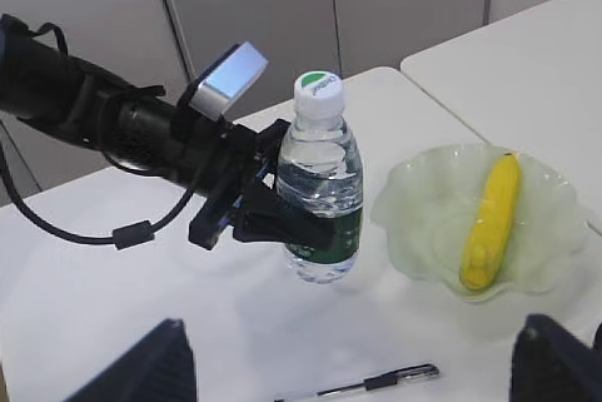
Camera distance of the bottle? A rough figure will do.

18 inches

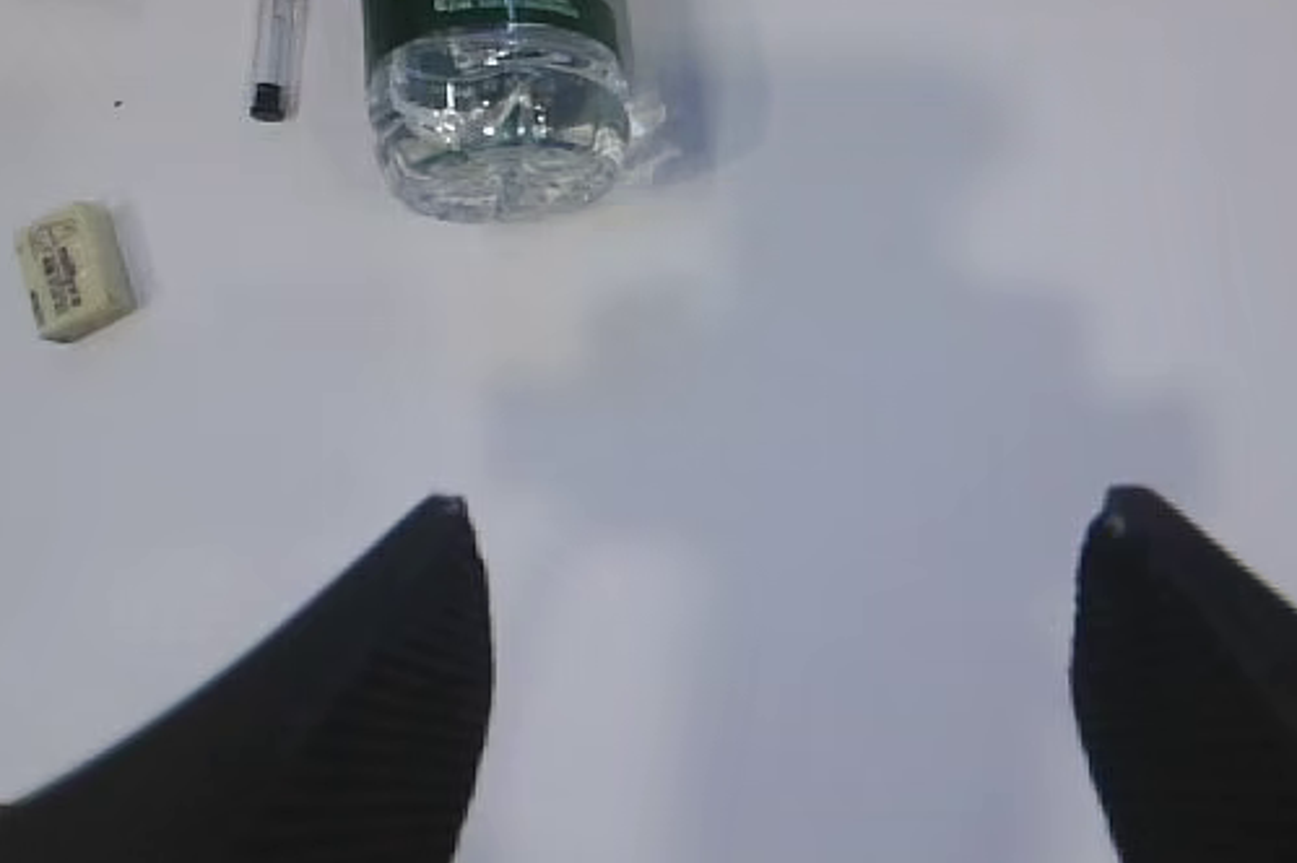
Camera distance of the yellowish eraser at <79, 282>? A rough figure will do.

13 inches

